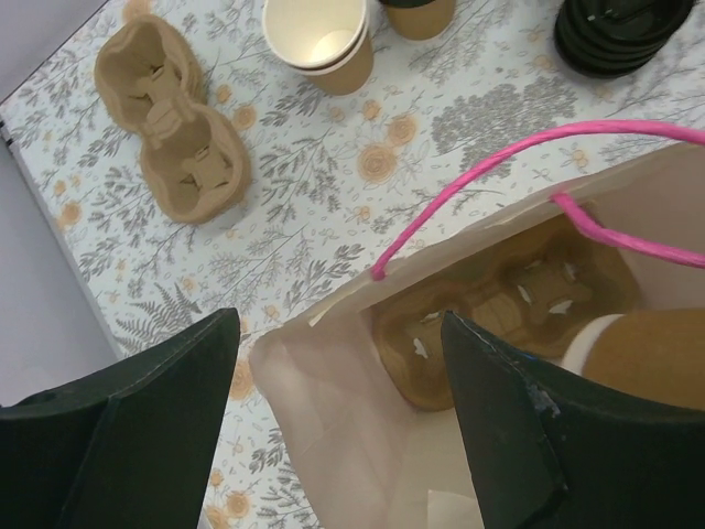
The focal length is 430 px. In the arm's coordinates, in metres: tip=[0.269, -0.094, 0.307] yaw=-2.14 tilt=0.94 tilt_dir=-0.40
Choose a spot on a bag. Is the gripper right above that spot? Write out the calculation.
Bag: at (334, 410)
Going straight down, the gripper lands at: (410, 298)
Error right in the image: about -0.024 m
Error up in the image: about -0.056 m
Image right, in the arm's axes = (cos(yaw), sin(yaw)) = (cos(-2.14), sin(-2.14)) = (-0.539, -0.842)
Image up, in the arm's axes = (-sin(yaw), cos(yaw)) = (0.842, -0.539)
Move = error right * image right + error up * image up = -0.024 * (-0.539, -0.842) + (-0.056) * (0.842, -0.539) = (-0.034, 0.050) m
Goal = tip + move = (0.269, -0.094) + (-0.034, 0.050) = (0.235, -0.044) m
Length of the move = sqrt((-0.034)^2 + 0.050^2) = 0.060 m
Lined up (within 0.02 m)? 0.060 >= 0.02, so no
